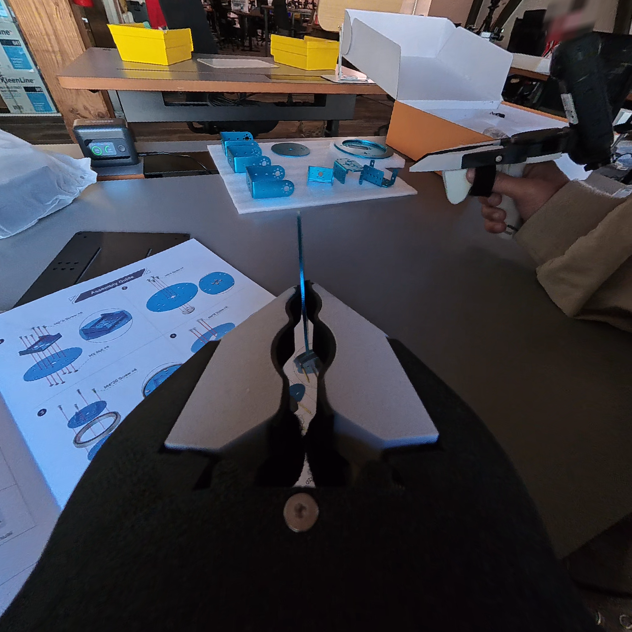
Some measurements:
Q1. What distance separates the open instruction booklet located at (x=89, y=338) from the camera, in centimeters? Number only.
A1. 23.3

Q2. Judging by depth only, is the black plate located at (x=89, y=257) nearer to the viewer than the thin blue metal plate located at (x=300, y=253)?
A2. no

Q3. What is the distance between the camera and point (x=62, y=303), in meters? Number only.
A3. 0.255

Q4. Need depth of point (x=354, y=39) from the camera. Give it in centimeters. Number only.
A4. 69.9

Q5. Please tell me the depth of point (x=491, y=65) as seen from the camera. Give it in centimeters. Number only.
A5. 73.0

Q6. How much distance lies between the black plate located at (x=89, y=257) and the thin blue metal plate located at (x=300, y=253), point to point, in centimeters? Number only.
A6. 28.8

